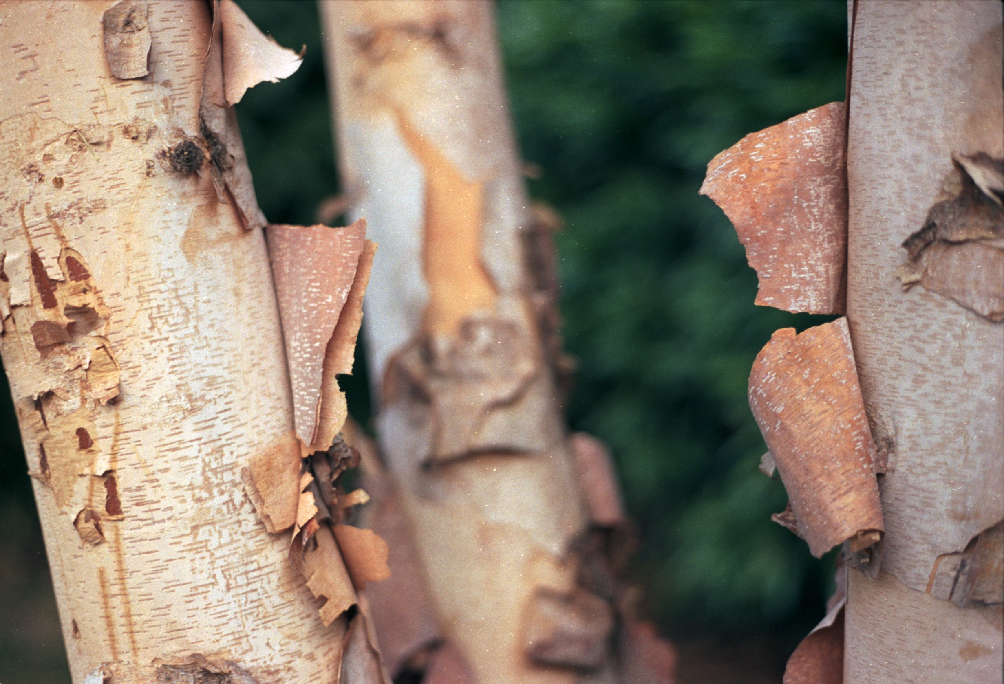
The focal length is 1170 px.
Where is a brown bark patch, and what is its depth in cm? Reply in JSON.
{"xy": [817, 432], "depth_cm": 42.7}
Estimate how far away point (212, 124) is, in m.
0.43
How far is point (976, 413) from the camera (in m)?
0.41
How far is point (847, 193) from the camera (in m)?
0.44
